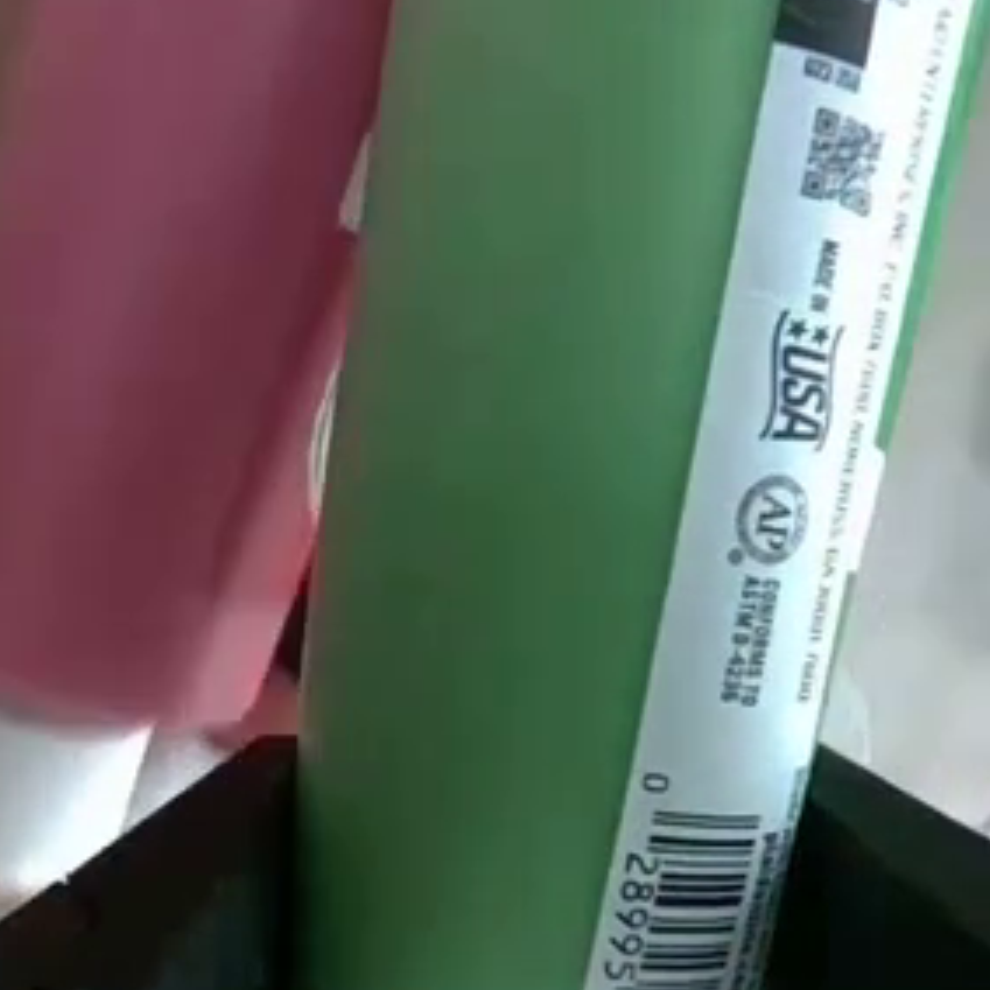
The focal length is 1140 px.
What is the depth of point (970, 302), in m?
2.00
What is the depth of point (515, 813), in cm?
8.0
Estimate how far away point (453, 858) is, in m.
0.08
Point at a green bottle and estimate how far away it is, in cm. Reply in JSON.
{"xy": [652, 190], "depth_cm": 7.3}
